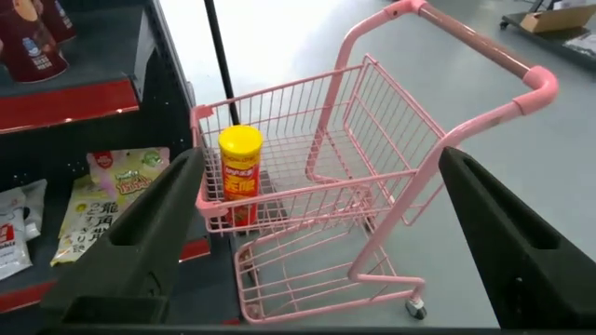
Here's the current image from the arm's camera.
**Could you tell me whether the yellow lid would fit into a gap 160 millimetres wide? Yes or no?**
Yes

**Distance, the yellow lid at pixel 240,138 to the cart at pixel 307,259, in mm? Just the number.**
825

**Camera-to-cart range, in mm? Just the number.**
1195

